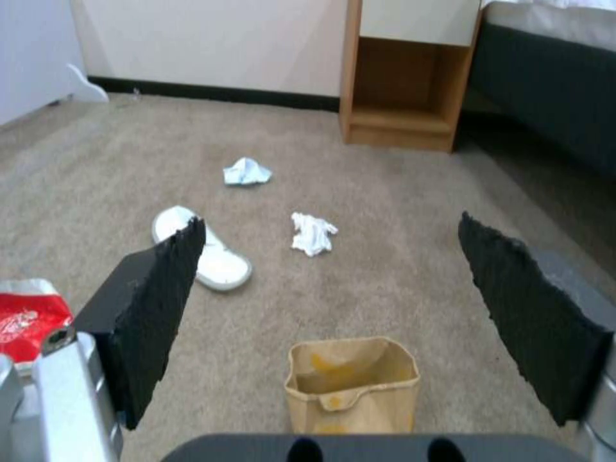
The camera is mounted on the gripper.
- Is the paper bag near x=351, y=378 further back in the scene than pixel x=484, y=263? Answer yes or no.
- yes
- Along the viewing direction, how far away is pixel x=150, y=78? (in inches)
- It's roughly 54.9 in from the lens.
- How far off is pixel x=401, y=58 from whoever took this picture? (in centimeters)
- Roughly 130.0 cm from the viewpoint.
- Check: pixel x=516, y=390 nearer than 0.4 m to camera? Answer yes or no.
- no
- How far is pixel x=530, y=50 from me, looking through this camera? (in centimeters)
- Roughly 80.2 cm from the viewpoint.
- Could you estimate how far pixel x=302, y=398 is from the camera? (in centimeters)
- Depth: 36.1 cm.
